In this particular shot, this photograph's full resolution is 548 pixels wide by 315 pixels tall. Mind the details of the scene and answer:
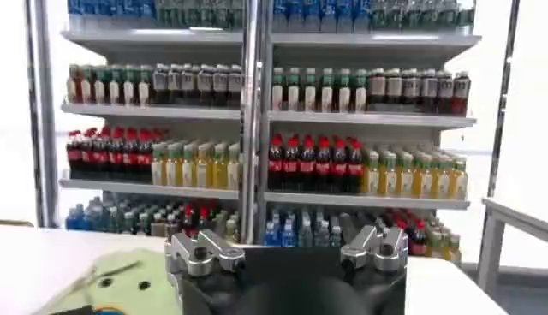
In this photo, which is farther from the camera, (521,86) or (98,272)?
(521,86)

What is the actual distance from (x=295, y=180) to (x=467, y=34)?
0.965 m

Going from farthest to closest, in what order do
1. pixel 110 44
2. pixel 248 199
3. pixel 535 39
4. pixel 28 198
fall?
1. pixel 28 198
2. pixel 535 39
3. pixel 110 44
4. pixel 248 199

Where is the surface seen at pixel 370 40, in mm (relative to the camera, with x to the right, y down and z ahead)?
(404, -533, 1229)

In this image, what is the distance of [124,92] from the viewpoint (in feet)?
4.401

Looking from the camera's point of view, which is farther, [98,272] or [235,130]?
[235,130]

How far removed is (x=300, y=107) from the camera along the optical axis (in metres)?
1.300

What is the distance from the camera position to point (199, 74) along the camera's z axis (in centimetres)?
130.1

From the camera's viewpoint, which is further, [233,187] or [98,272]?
[233,187]

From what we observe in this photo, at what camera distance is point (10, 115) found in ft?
6.600

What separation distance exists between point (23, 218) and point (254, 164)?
2.046 m

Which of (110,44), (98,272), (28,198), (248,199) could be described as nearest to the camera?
(98,272)

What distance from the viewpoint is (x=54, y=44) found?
1.872m

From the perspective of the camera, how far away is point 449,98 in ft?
4.044

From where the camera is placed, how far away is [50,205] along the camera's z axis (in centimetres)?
203.2

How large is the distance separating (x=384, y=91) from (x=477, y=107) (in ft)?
2.536

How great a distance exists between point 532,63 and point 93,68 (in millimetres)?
2374

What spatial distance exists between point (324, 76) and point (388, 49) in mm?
328

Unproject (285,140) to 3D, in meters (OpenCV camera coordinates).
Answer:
(0.043, -0.119, 1.517)

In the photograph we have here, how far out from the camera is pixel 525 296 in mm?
1802

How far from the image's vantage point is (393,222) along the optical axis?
132.1 cm

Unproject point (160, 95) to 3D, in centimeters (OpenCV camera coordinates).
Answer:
(-55.5, -32.1, 134.2)

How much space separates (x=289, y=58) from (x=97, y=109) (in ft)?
3.142
